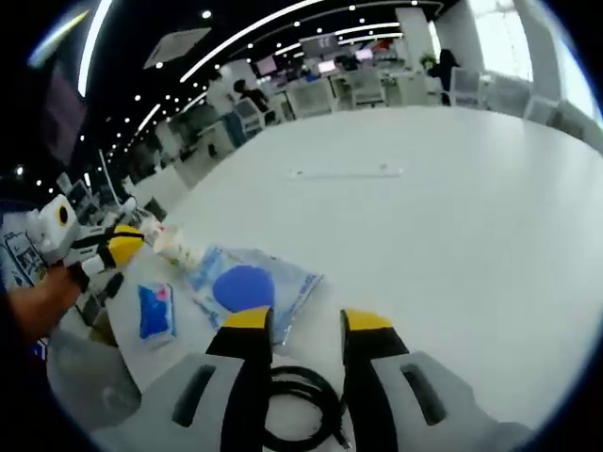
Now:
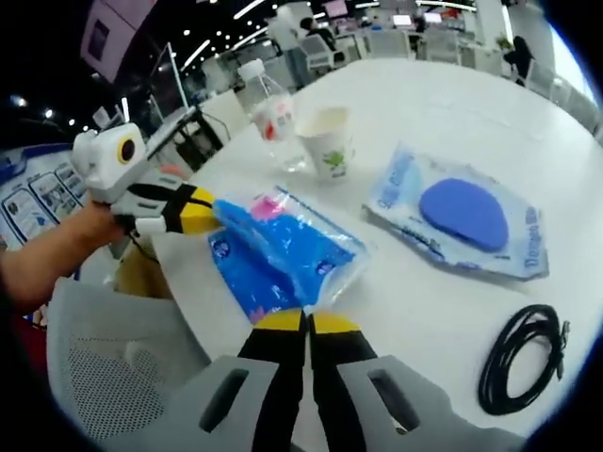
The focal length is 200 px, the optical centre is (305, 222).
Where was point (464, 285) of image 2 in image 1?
hidden
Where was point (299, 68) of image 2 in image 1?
[236, 131]
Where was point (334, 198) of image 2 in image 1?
[182, 284]
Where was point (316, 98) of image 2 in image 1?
[208, 188]
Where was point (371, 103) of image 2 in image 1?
[236, 191]
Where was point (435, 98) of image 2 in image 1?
[290, 169]
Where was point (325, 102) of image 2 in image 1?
[211, 193]
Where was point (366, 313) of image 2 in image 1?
[181, 351]
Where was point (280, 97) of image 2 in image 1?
[148, 221]
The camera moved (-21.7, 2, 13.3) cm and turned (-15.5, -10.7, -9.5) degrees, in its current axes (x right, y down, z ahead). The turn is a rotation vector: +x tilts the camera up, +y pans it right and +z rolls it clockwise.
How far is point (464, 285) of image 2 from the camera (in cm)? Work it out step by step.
Match in image 1: hidden, so can't triangulate
Estimated depth ≈ 13.0 cm
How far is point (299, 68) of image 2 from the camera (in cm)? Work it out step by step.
Match in image 1: (236, 131)
Lens distortion: too large to triangulate
Estimated depth ≈ 266.8 cm
